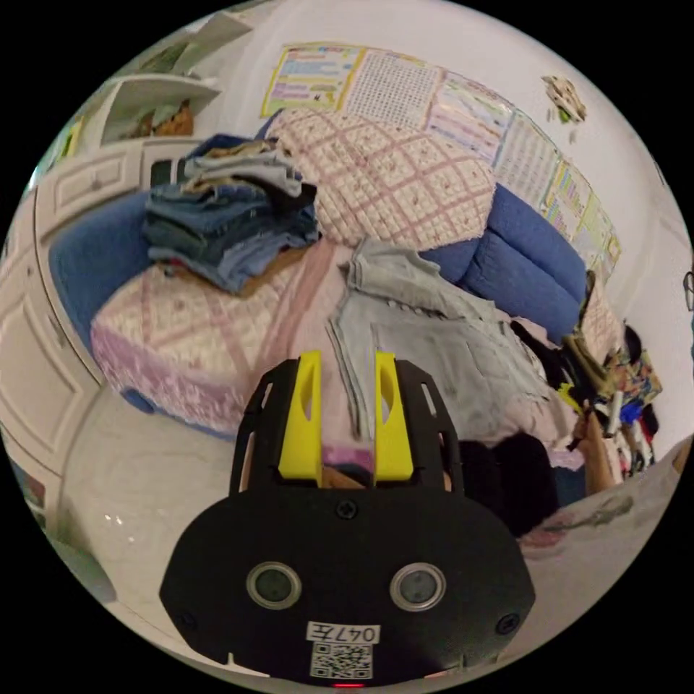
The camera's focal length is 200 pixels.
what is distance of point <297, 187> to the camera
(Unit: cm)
55.3
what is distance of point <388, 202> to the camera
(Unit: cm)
80.2
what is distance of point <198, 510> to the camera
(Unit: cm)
58.7
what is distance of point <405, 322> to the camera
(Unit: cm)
65.0
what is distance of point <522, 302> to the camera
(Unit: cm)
102.9
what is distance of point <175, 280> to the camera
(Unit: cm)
49.5
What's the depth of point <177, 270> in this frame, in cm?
49.9
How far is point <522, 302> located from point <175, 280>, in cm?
179.0
